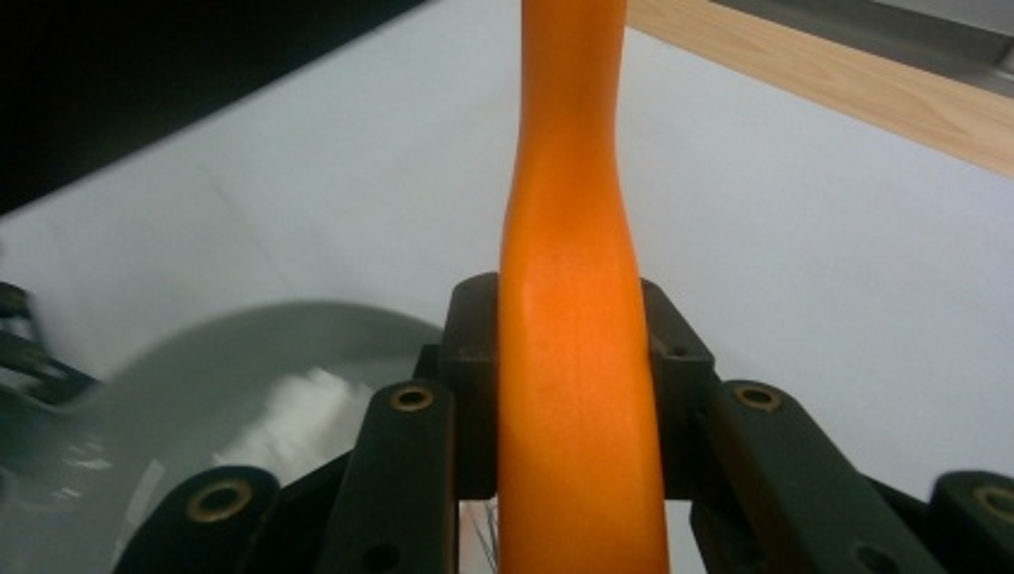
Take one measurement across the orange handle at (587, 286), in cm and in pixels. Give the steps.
True size ≈ 2.3 cm
Edges: (499, 289), (638, 285)
Size in the image = √((638 - 499)² + (289 - 285)²) = 139 px
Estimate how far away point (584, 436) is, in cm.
7.0
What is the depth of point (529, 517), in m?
0.068
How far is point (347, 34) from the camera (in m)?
0.413
